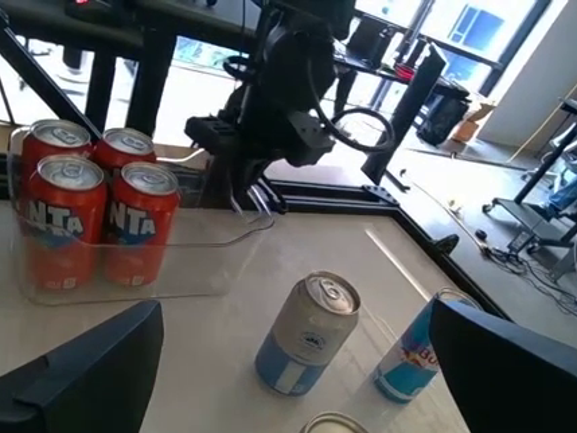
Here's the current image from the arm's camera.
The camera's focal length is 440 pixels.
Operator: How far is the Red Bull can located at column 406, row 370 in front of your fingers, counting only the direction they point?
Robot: 28.5 cm more.
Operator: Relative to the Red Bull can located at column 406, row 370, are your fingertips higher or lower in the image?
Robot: The fingertips are higher in the image.
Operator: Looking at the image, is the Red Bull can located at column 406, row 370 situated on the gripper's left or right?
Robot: Right, judging by the image.
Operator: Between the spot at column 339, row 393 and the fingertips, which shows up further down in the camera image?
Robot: In the camera image, the spot at column 339, row 393 appears further down.
